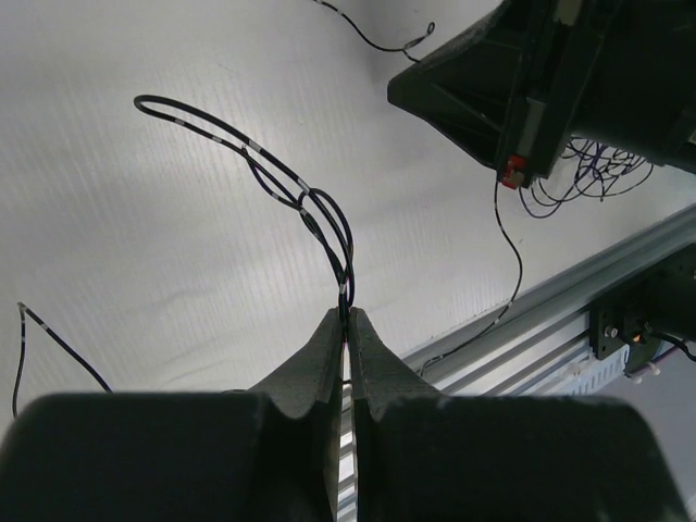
the depth at pixel (659,269)?
Depth: 460 mm.

Work out whether pixel (91,272) or pixel (567,109) is the more distant one.
Pixel (91,272).

More than 100 mm between the camera and pixel (262,122)? True or false?
true

What is the distance between pixel (567,109) and pixel (91,272), measured point to point?
approx 226 mm

How much is the distance from pixel (84,141) to pixel (659,269)?
Close to 547 mm.

Please tell me whether pixel (327,62) or pixel (472,487) is farther from the camera.
Pixel (327,62) lies farther out.

So how far away from us is pixel (84,141) in this picture?
Roughly 197 mm.

Estimate, in the real 3D scene, the distance from pixel (472,487) to pixel (327,62).
roughly 249 mm

